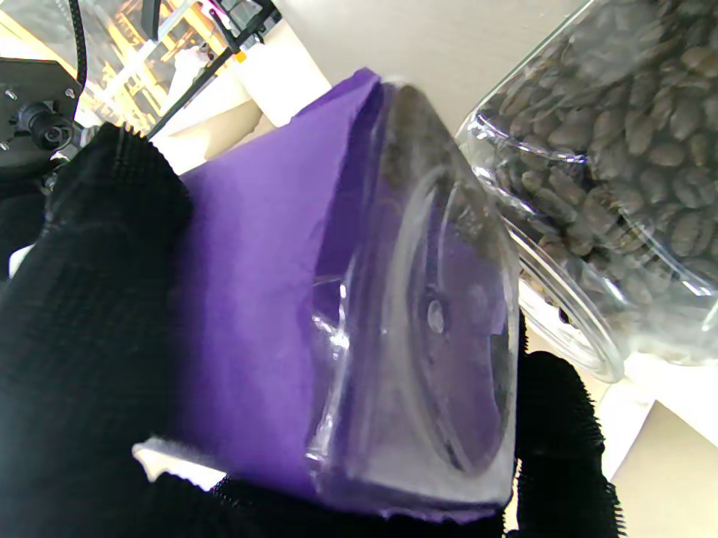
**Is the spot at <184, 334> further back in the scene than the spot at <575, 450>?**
no

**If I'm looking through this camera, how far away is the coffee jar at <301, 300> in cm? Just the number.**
5.6

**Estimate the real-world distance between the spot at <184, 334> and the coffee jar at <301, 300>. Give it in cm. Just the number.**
2.2

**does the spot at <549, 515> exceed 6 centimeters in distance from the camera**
yes

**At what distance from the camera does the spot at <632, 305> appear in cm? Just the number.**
12.1

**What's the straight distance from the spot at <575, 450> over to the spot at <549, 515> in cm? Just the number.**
1.7

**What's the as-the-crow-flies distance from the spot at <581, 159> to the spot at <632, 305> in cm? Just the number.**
4.3

